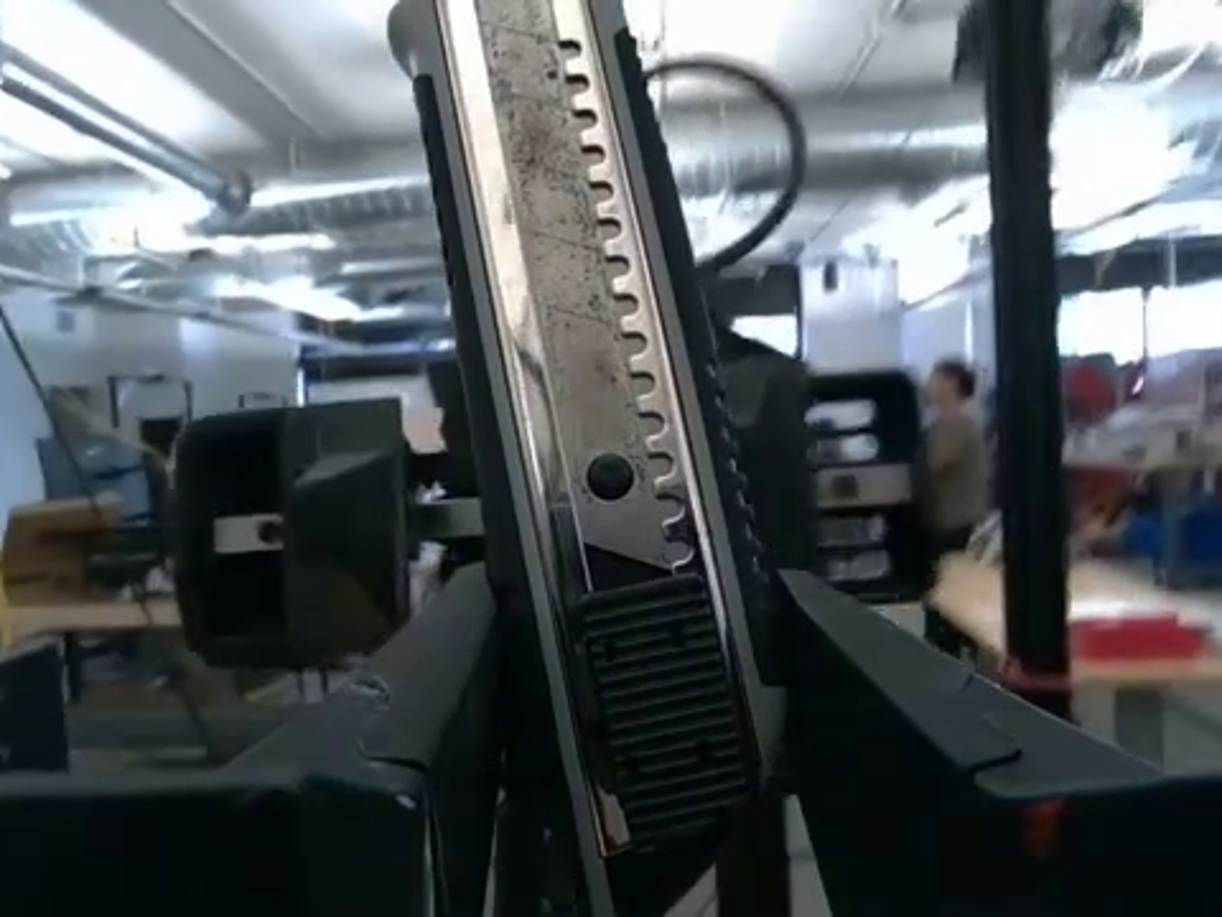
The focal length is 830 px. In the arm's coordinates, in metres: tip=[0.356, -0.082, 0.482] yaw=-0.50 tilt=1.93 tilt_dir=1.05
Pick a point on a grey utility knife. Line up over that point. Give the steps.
Grey utility knife: at (568, 383)
Where the gripper would land: (655, 610)
Gap right in the picture ≈ -0.009 m
Gap up in the picture ≈ -0.015 m (measured parallel to the ground, though from here the point appears above the landing spot)
Picture right, in the arm's axes = (cos(yaw), sin(yaw)) = (cos(-0.50), sin(-0.50)) = (0.878, -0.479)
Picture up, in the arm's axes = (-sin(yaw), cos(yaw)) = (0.479, 0.878)
Move = gap right × picture right + gap up × picture up = -0.009 × (0.878, -0.479) + (-0.015) × (0.479, 0.878) = (-0.015, -0.009) m
Goal = tip + move = (0.356, -0.082) + (-0.015, -0.009) = (0.341, -0.091) m
Length of the move = √((-0.015)² + (-0.009)²) = 0.017 m
Lined up to begin with (within 0.02 m)? 0.017 < 0.02, so yes
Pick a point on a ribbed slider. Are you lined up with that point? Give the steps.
Ribbed slider: at (647, 701)
Where the gripper would land: (655, 610)
Gap right in the picture ≈ -0.003 m
Gap up in the picture ≈ -0.018 m
Picture right, in the arm's axes = (cos(yaw), sin(yaw)) = (cos(-0.50), sin(-0.50)) = (0.878, -0.479)
Picture up, in the arm's axes = (-sin(yaw), cos(yaw)) = (0.479, 0.878)
Move = gap right × picture right + gap up × picture up = -0.003 × (0.878, -0.479) + (-0.018) × (0.479, 0.878) = (-0.011, -0.014) m
Goal = tip + move = (0.356, -0.082) + (-0.011, -0.014) = (0.345, -0.096) m
Length of the move = √((-0.011)² + (-0.014)²) = 0.018 m
Lined up (within 0.02 m)? 0.018 < 0.02, so yes
